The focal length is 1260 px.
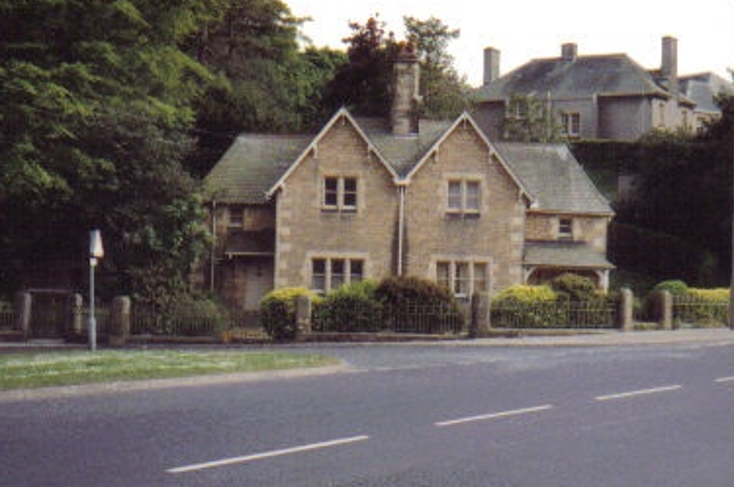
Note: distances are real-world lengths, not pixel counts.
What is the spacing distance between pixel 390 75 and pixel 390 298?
65.6 feet

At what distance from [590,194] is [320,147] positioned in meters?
12.1

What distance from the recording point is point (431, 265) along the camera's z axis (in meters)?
47.9

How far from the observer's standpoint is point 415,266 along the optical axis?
156 feet

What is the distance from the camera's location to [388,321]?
116ft

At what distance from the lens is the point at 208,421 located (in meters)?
14.1

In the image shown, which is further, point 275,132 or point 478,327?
point 275,132

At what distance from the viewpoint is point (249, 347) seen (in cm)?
3139

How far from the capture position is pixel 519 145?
53727mm

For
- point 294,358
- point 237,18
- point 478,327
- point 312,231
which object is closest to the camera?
point 294,358

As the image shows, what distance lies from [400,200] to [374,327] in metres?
13.1

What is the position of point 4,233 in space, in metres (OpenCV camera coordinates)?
(-10.41, -0.32, 37.24)

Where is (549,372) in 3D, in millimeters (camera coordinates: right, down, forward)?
(3129, 2207, 21505)

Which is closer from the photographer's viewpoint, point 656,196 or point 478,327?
point 478,327

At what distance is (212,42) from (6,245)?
2156 centimetres

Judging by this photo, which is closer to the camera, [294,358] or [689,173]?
[294,358]

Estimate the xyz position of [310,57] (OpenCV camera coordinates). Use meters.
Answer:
(-3.24, -10.75, 72.48)

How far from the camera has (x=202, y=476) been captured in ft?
33.5

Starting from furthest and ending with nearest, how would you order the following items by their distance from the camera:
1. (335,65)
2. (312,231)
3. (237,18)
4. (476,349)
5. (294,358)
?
(335,65)
(237,18)
(312,231)
(476,349)
(294,358)

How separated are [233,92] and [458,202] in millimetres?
11095

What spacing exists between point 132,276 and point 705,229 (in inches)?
1045

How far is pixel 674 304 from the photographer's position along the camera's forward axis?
39.2 m

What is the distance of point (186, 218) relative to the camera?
39478 millimetres
